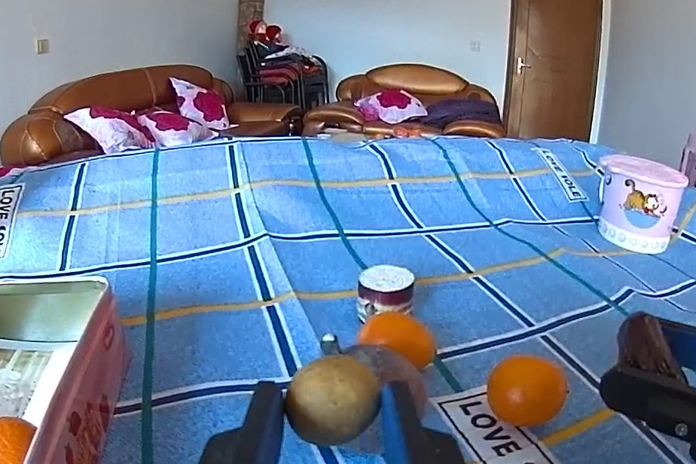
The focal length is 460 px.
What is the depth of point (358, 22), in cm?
385.6
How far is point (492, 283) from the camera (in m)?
0.33
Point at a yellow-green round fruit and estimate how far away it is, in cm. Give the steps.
Position in the image: (334, 394)
Edges: (332, 355), (332, 445)
Size in pixels = 445 - 355 = 90 px
Real size ~ 2.4 cm
Depth = focal length * real size / size in pixels = 460 * 2.4 / 90 = 12.3 cm
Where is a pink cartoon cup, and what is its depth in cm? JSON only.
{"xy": [639, 193], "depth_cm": 37.7}
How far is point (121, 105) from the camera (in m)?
2.44
